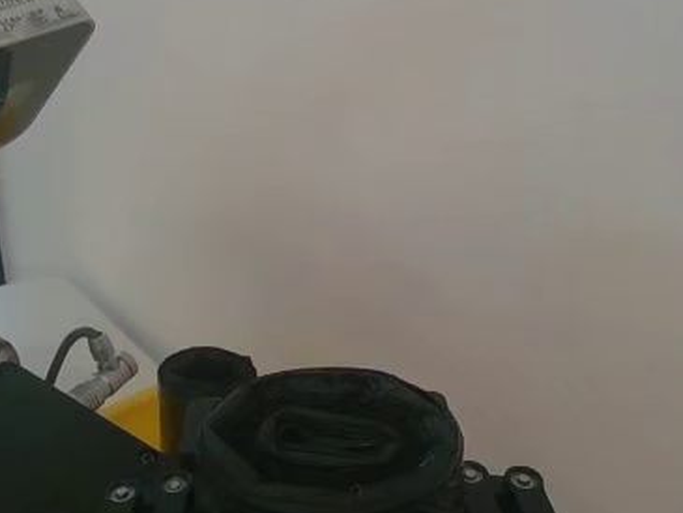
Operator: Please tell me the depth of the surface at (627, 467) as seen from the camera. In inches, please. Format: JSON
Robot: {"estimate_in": 12.2}
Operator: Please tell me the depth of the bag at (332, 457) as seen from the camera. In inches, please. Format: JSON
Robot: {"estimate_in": 5.2}
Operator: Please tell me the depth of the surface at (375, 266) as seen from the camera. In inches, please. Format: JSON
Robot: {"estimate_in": 15.6}
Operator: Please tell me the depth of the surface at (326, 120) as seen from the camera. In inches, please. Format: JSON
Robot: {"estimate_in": 15.5}
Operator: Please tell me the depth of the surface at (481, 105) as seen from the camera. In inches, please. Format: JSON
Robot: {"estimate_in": 12.7}
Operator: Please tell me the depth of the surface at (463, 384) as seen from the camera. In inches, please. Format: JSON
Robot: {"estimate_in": 14.5}
